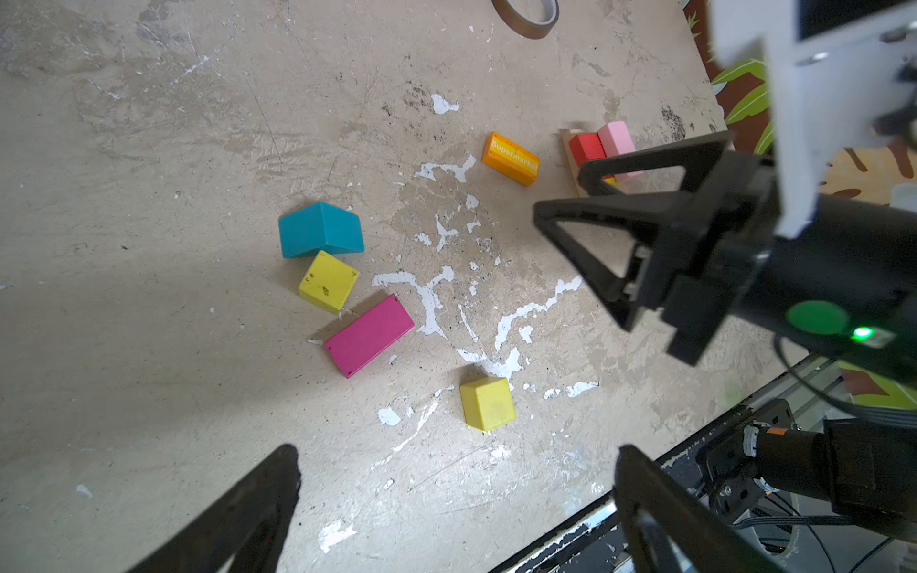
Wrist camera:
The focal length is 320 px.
Q: Counting everything to the gripper's left as seen by the camera, is the teal roof block at (320, 229) one of the things counted?
A: yes
Q: To push the teal roof block at (320, 229) toward the gripper, which side of it should your hand go on, right or left, as seen from the camera?
A: left
